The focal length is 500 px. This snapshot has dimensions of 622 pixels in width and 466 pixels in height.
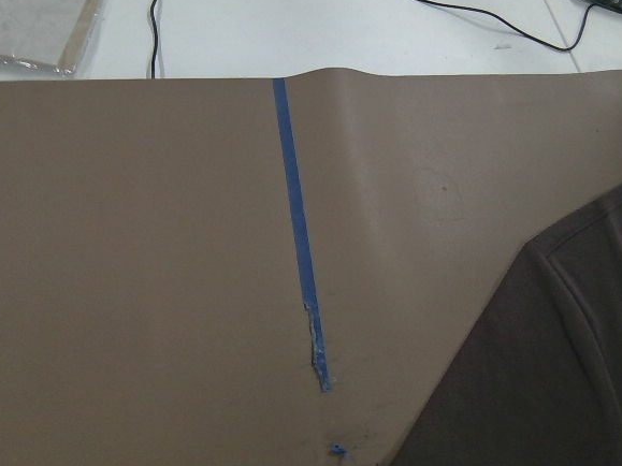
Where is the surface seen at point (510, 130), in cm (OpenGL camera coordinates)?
(17.4, 9.0, -43.6)

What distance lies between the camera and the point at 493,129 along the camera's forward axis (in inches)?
17.08

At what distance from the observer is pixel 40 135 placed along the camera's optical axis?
370 mm

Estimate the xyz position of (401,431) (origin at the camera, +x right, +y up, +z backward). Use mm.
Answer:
(57, -125, -315)

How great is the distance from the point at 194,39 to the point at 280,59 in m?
0.10

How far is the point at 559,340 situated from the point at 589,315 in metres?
0.04

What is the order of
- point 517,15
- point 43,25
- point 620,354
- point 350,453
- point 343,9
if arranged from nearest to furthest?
point 350,453
point 620,354
point 43,25
point 343,9
point 517,15

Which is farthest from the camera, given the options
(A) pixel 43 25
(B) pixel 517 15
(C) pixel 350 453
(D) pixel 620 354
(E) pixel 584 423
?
(B) pixel 517 15

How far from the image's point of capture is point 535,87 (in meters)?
0.46

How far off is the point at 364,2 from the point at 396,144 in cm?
30.9

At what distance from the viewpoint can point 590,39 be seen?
66.5 cm

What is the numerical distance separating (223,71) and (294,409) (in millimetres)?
382

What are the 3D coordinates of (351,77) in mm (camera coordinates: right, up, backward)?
(35, 135, -434)

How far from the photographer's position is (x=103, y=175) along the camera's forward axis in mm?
363

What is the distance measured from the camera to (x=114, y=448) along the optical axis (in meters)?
0.29

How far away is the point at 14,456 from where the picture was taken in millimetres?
280

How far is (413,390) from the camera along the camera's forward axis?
32.7 cm

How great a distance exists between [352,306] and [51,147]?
0.817ft

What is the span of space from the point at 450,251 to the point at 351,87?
0.17 metres

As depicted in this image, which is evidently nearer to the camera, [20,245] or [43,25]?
[20,245]

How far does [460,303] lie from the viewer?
14.12 inches

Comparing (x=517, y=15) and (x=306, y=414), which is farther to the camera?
(x=517, y=15)

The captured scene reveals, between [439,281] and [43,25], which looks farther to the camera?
[43,25]
